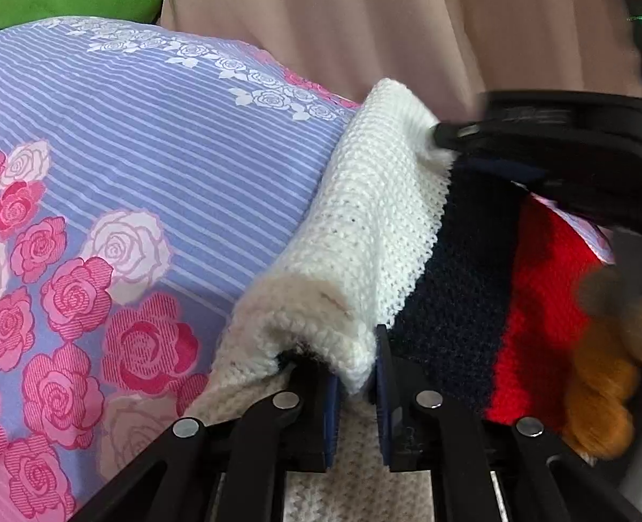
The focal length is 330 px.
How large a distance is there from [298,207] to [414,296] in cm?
7.1

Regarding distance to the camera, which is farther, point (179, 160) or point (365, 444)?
point (179, 160)

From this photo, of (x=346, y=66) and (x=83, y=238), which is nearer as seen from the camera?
(x=83, y=238)

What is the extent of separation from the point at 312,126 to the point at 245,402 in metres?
0.17

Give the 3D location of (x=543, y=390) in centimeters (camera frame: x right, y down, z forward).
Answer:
(10.1, 6.1, 11.8)

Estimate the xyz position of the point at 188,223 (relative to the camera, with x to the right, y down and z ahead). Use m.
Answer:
(-0.058, -0.016, 0.136)

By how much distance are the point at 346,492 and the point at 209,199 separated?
0.13 metres

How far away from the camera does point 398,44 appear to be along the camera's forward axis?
0.890ft

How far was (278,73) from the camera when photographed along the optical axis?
0.827ft

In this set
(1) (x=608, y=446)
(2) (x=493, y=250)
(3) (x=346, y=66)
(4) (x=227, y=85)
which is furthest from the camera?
(3) (x=346, y=66)

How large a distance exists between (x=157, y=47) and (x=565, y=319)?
34.2 cm

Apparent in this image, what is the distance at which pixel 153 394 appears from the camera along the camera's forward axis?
9.5 cm

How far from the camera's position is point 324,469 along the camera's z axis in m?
0.06

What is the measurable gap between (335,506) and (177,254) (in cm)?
11.1

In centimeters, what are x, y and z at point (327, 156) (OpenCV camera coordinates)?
(0.3, -6.1, 18.7)

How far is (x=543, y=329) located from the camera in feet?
0.44

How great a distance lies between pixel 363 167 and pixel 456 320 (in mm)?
77

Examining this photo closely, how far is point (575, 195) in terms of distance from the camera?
98 millimetres

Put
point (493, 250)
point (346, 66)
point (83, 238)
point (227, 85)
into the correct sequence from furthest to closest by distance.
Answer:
point (346, 66) → point (227, 85) → point (493, 250) → point (83, 238)

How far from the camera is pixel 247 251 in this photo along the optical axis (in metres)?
0.14

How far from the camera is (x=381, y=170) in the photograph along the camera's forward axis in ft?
0.47

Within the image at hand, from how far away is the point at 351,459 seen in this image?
0.308ft
